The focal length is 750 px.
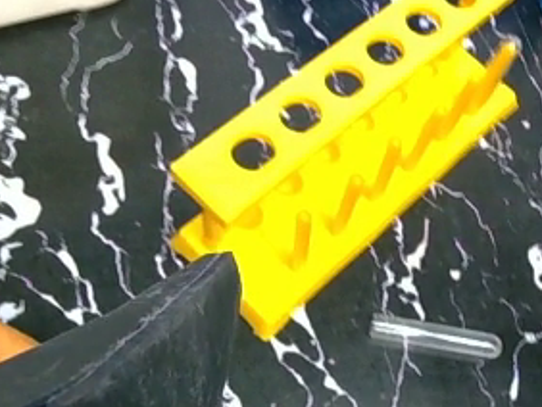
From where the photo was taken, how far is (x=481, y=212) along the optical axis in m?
0.462

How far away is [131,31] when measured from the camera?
503mm

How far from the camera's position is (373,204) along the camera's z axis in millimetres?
445

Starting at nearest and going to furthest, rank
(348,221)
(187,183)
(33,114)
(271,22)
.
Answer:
(187,183) < (348,221) < (33,114) < (271,22)

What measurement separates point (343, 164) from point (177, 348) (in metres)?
0.345

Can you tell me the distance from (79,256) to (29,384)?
355mm

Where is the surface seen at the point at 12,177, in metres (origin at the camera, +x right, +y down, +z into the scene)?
(-0.143, -0.015, 0.453)

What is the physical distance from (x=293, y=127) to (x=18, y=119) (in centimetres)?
16.1

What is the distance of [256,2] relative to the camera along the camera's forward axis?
1.705 feet

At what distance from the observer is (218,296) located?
0.464 feet

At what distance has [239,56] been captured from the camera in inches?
19.67

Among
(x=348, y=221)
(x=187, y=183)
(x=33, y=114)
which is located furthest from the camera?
(x=33, y=114)

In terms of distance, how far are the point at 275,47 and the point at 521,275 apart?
0.220 m

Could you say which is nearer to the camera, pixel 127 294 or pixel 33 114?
pixel 127 294

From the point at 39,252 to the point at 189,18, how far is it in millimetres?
182

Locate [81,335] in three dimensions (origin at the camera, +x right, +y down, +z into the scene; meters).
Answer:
(-0.025, 0.018, 0.107)

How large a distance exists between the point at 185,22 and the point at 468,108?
19.5 centimetres

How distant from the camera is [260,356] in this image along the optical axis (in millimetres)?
417

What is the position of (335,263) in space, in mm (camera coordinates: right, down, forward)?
(37, 34, 429)

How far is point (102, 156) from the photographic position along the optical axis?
0.462 meters

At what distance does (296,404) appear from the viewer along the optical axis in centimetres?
40.7

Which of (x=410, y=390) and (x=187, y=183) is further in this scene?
(x=410, y=390)

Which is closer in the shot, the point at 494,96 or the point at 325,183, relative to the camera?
the point at 325,183
